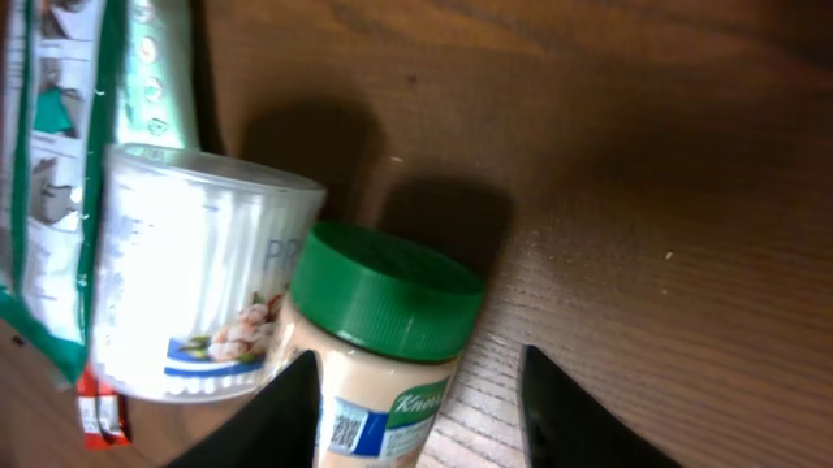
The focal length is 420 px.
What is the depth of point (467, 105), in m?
0.18
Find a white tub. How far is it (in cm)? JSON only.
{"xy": [210, 215], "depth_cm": 13.7}
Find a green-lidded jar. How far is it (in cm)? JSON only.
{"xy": [380, 310], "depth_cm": 12.2}
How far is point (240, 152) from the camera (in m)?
0.22
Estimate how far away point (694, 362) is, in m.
0.15
